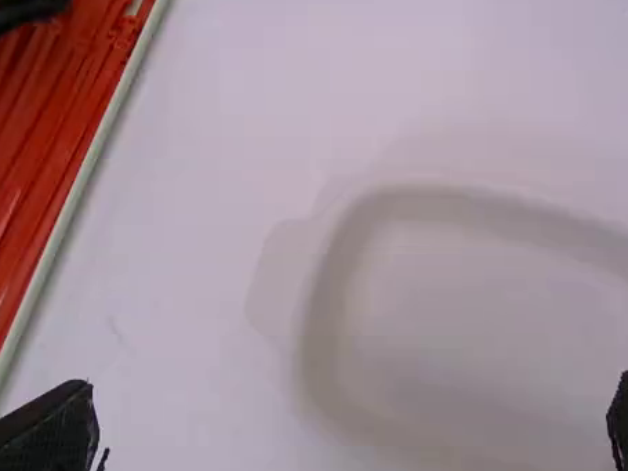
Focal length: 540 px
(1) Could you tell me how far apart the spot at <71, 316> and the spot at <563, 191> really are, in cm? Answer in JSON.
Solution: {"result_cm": 29.0}
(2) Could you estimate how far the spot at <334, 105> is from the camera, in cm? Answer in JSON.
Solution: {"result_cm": 33.2}
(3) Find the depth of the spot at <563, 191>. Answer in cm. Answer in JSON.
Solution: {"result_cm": 29.8}
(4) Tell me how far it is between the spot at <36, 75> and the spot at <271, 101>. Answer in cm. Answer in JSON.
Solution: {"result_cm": 15.4}
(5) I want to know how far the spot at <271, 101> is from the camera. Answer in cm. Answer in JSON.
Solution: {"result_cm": 33.8}
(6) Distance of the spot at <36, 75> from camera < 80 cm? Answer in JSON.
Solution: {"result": true}
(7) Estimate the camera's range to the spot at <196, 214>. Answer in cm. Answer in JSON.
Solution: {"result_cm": 32.5}
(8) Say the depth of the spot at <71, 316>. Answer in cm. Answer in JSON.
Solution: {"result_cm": 32.0}
